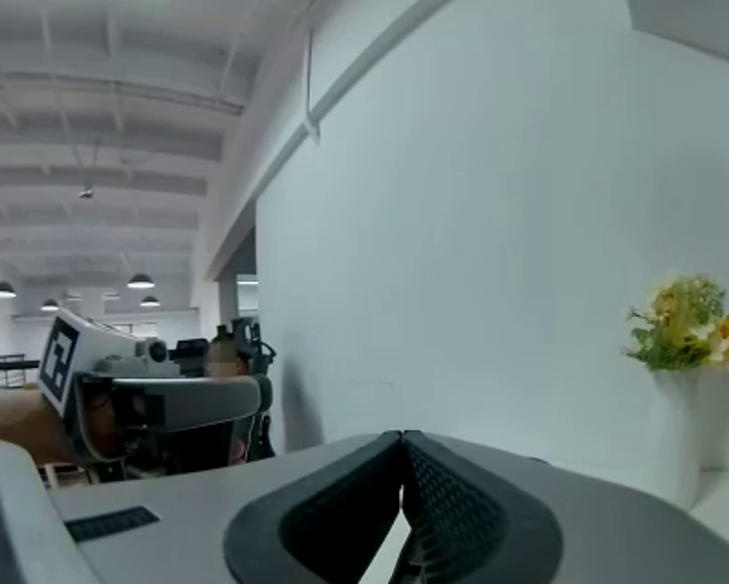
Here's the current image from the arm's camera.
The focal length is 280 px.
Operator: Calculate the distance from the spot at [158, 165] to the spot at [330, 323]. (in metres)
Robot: about 4.42 metres
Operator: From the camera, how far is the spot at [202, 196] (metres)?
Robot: about 4.54 metres
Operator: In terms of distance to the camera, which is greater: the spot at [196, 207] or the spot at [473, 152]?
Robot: the spot at [196, 207]
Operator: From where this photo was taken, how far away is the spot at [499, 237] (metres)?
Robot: about 0.56 metres
